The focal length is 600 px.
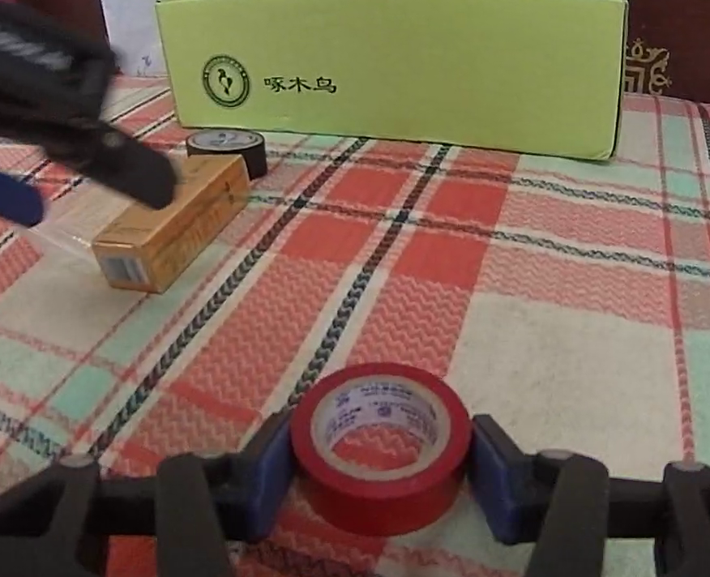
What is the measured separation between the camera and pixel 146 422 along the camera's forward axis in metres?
0.179

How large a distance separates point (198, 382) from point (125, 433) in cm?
3.0

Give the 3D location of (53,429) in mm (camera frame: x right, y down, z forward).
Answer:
(-100, 47, 179)

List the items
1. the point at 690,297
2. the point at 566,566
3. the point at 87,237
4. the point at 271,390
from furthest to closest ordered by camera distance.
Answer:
the point at 87,237
the point at 690,297
the point at 271,390
the point at 566,566

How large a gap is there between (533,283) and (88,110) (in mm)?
170

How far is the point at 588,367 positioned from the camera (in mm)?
188

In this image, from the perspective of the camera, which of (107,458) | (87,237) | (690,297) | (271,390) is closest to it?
(107,458)

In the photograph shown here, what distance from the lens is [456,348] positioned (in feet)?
0.657

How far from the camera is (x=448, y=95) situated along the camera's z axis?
1.012 ft

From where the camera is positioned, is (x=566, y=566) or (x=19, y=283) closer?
(x=566, y=566)

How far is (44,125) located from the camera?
0.434 ft

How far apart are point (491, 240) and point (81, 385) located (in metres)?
0.174

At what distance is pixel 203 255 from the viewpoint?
25.7 cm

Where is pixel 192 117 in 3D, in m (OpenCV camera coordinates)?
(-0.108, -0.112, 0.378)

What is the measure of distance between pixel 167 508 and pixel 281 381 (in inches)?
4.53

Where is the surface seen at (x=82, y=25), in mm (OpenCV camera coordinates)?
(-292, -277, 550)

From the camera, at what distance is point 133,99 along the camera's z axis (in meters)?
0.459

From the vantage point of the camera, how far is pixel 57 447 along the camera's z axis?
6.75 inches

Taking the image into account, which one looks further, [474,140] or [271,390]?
[474,140]

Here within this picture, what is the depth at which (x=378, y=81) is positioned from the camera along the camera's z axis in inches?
12.54

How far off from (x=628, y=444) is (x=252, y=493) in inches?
4.59

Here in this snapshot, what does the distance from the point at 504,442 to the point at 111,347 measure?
0.504 ft

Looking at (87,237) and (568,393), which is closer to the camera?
(568,393)
